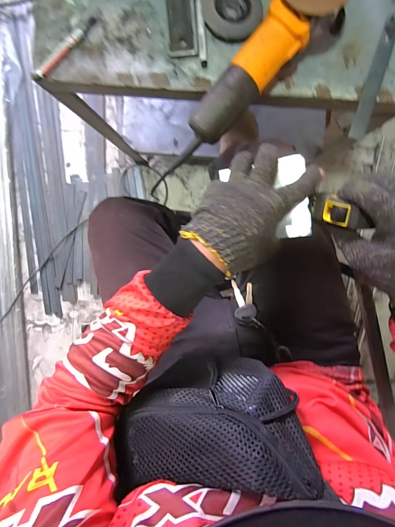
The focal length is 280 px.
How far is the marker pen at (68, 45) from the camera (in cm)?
43.2
